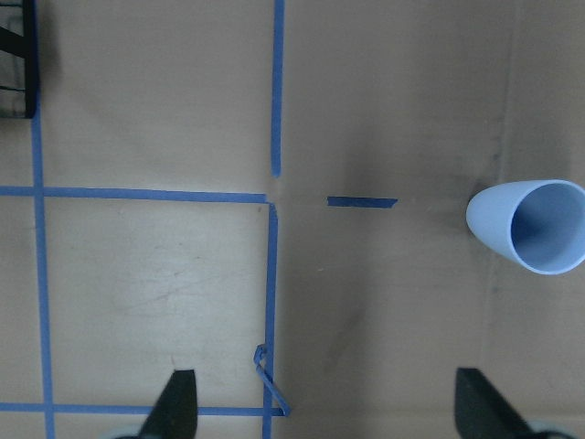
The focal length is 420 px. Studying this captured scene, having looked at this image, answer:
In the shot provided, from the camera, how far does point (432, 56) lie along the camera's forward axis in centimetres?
42.5

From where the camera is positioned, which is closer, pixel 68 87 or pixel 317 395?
pixel 68 87

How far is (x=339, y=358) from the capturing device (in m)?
0.467

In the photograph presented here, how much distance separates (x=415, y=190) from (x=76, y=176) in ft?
1.146

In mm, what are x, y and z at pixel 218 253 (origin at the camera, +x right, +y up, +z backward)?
(-83, -37, -446)

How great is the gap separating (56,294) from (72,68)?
23.2 cm

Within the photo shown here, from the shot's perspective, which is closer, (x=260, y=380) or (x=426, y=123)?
(x=426, y=123)

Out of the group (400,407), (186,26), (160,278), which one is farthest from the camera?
(400,407)

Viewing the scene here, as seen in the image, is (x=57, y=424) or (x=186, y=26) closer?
(x=186, y=26)

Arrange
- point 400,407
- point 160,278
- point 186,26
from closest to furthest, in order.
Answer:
point 186,26 < point 160,278 < point 400,407

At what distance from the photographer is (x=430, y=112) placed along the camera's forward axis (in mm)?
433

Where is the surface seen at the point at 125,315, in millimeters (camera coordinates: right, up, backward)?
(-183, -103, -452)

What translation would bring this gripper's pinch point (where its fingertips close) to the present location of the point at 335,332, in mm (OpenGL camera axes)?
(30, -66, -302)

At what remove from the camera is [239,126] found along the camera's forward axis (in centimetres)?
42.9

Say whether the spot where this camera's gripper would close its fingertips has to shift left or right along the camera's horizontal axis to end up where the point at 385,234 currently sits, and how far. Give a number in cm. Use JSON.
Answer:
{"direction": "right", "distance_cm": 8.2}

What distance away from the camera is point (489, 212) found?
38.6 cm

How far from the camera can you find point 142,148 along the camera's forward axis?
428 mm

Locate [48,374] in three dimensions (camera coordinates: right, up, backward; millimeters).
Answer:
(-269, -169, -458)

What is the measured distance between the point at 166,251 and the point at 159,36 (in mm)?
216

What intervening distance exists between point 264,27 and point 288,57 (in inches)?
1.42

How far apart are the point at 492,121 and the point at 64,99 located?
433mm

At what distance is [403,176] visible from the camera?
44.1cm

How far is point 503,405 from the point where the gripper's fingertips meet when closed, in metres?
0.063

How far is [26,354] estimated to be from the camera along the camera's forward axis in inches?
17.87

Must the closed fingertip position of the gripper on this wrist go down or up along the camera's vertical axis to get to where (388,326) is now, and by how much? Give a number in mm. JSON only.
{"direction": "down", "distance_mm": 59}

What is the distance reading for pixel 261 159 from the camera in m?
0.434

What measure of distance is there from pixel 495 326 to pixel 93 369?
1.456ft
